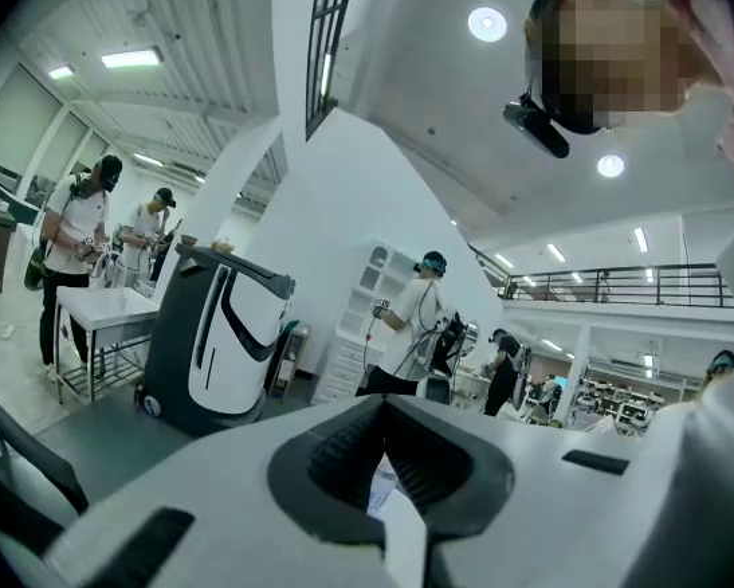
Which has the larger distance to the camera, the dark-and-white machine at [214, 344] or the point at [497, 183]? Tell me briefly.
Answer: That's the point at [497, 183].
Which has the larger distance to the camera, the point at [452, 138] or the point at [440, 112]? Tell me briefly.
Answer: That's the point at [452, 138].
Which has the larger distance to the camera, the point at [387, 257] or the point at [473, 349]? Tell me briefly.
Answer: That's the point at [473, 349].
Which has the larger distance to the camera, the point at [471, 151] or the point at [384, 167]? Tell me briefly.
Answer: That's the point at [471, 151].
